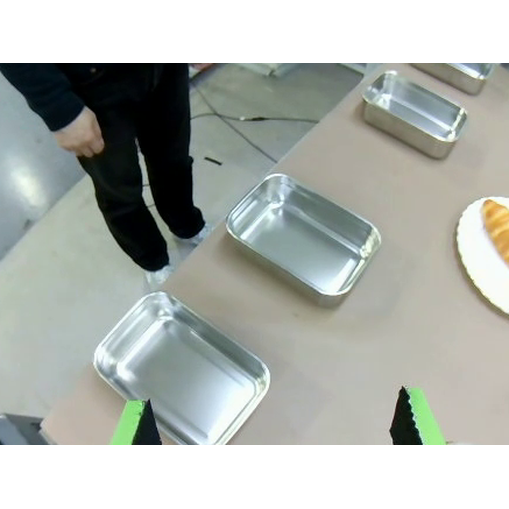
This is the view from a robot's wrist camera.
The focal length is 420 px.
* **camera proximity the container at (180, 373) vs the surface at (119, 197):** the container at (180, 373)
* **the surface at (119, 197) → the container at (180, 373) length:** 75.7cm
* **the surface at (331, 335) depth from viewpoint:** 52.8cm
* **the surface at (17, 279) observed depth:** 161.0cm
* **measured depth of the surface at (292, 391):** 49.2cm
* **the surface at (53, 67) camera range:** 63.9cm
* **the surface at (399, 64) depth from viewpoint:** 84.1cm
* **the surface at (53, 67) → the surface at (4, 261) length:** 131.3cm
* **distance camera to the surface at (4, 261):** 165.5cm
